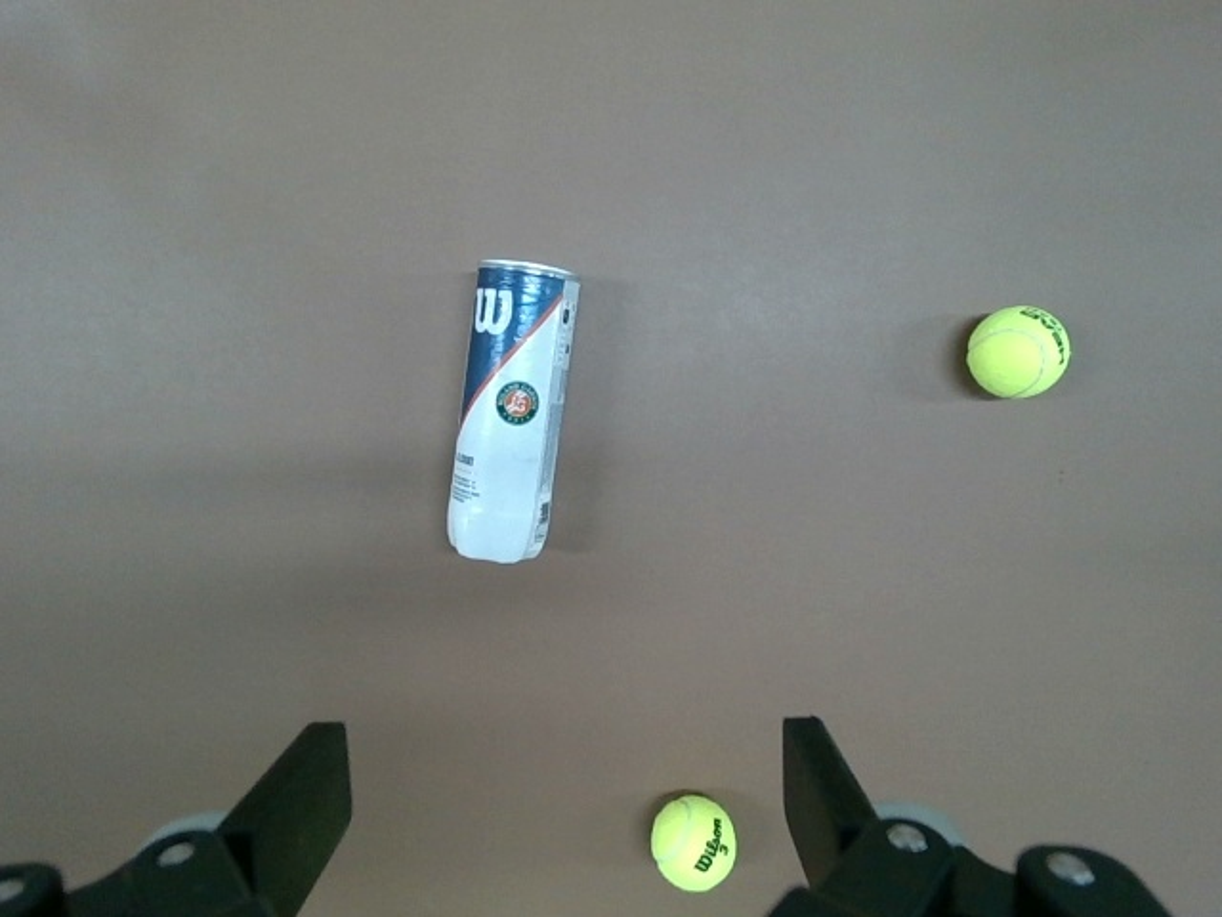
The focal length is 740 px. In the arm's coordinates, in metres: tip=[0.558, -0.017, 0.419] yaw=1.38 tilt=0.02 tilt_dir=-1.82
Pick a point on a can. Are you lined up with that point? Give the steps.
Can: at (524, 316)
Going straight down, the gripper lands at: (609, 475)
Gap right in the image ≈ -0.056 m
Gap up in the image ≈ 0.120 m
Image right, in the arm's axes = (cos(yaw), sin(yaw)) = (cos(1.38), sin(1.38)) = (0.190, 0.982)
Image up, in the arm's axes = (-sin(yaw), cos(yaw)) = (-0.982, 0.190)
Move = gap right × image right + gap up × image up = -0.056 × (0.190, 0.982) + 0.120 × (-0.982, 0.190) = (-0.128, -0.032) m
Target = tip + move = (0.558, -0.017) + (-0.128, -0.032) = (0.430, -0.049) m
Distance to move = √((-0.128)² + (-0.032)²) = 0.132 m
Lined up (within 0.02 m)? 0.132 ≥ 0.02, so no
